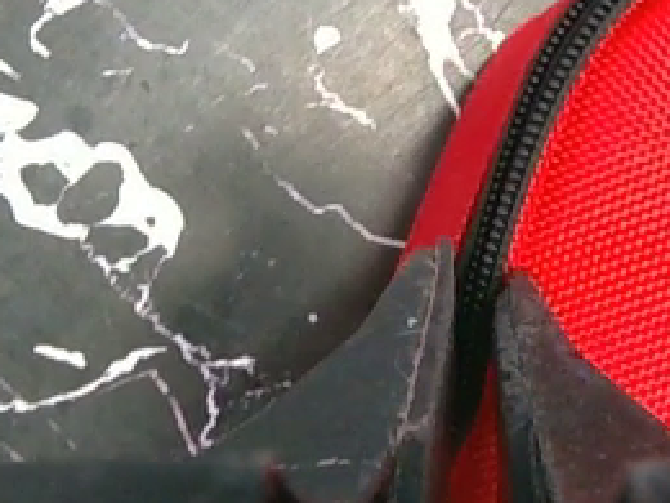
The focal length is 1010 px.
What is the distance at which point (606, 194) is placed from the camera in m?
0.162

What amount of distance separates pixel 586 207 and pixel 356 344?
0.066 metres

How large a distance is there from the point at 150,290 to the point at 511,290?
0.402 ft

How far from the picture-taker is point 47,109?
231 mm

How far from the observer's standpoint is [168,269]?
23.4 cm

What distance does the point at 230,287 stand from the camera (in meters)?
0.234

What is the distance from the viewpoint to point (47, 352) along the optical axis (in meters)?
0.234

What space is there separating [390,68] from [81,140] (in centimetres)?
7.0

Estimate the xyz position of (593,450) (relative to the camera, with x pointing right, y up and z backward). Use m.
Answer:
(0.021, -0.016, -0.080)

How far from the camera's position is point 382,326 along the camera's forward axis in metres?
0.116

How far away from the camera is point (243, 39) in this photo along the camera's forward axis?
0.760 feet

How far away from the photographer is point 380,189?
234 millimetres

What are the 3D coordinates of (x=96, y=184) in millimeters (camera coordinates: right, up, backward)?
(-52, 15, -232)

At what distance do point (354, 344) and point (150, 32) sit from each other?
141mm

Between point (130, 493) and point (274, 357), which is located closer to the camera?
point (130, 493)

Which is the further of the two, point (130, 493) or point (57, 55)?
point (57, 55)

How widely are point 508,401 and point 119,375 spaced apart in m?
0.152

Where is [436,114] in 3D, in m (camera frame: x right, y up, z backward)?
(0.024, 0.032, -0.234)

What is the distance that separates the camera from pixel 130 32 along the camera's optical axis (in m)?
0.231

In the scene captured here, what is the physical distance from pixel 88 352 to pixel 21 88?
5.9 cm
